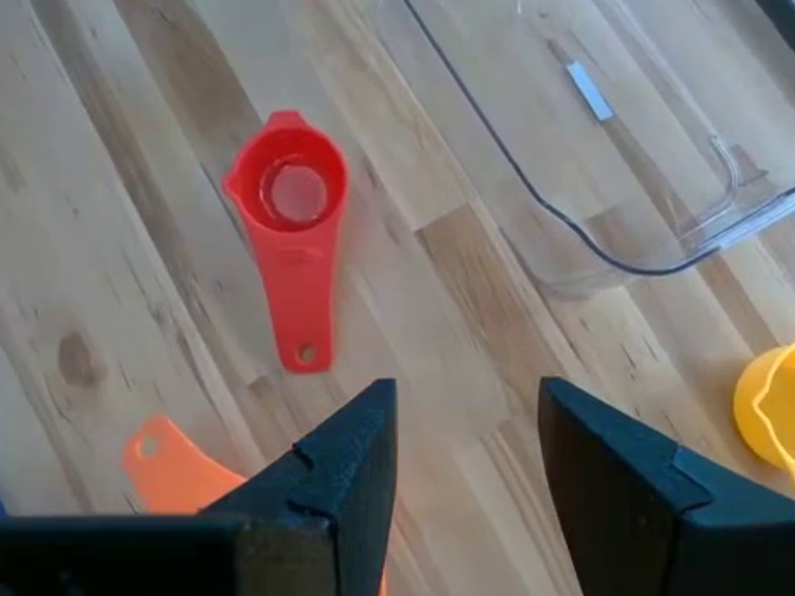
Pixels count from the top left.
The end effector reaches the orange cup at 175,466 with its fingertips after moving 12.3 cm to the left, 10.0 cm down and 11.1 cm forward.
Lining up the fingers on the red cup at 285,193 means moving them 8.9 cm to the left and 0.5 cm up.
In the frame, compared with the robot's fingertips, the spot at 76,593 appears lower.
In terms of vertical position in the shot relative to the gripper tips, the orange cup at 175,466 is further down.
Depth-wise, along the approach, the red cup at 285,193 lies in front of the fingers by 22.0 cm.
